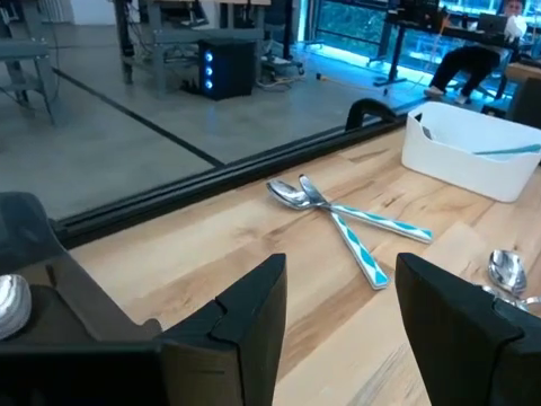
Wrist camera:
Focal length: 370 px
The range from the camera to the spot at (201, 111) is three hundred nine centimetres.
The range from the camera to the spot at (452, 82) is three hundred sixty-six centimetres.
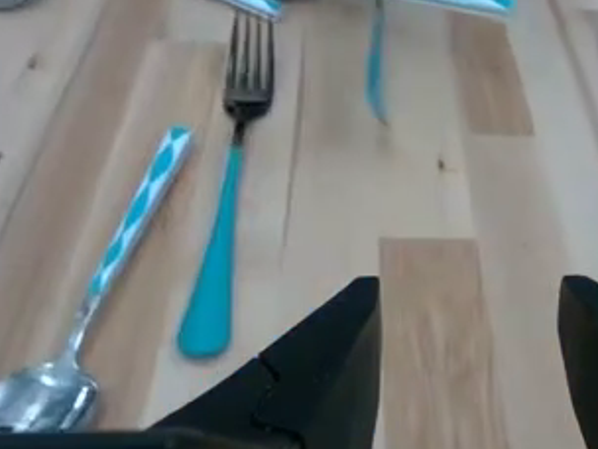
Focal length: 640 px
The range from the camera to the spot at (360, 386) is eight centimetres.
The range from the camera to the spot at (0, 73) is thirty-seven centimetres.
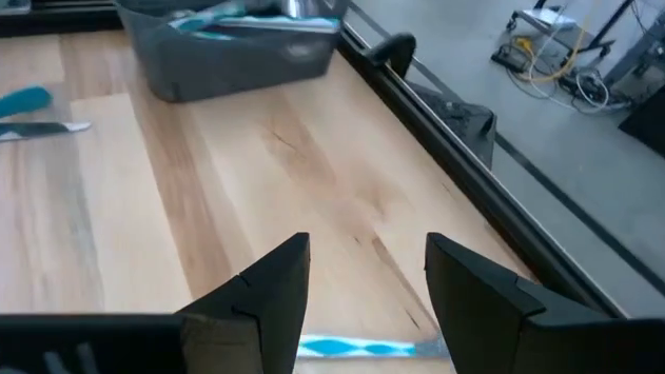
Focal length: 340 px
The range from the camera to the spot at (510, 45) is two hundred thirty-seven centimetres.
The range from the camera to the spot at (444, 216) is twenty-eight centimetres.
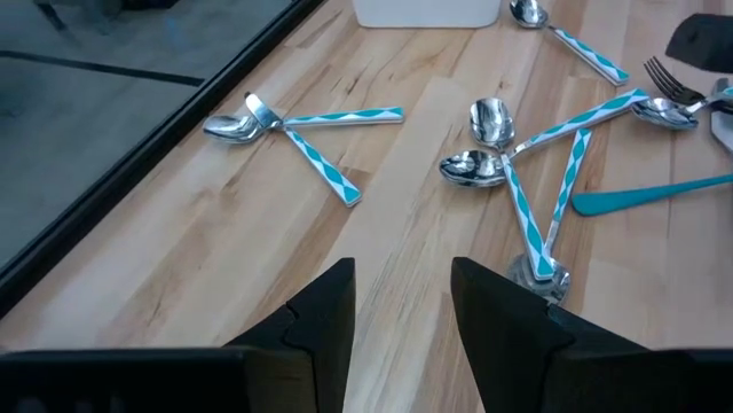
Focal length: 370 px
The range from the camera to the spot at (281, 345) is six centimetres.
The range from the camera to the spot at (458, 160) is thirty centimetres.
